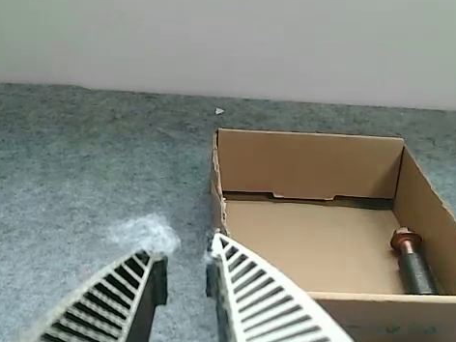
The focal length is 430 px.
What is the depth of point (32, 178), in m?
0.36
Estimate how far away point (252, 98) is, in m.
0.49
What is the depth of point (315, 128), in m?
0.45
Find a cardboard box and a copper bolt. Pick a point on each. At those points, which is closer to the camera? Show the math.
Cardboard box: pixel (317, 203), depth ≈ 35.8 cm
Copper bolt: pixel (405, 242), depth ≈ 31.3 cm
Compare the depths: 31.3 < 35.8
Closer: copper bolt
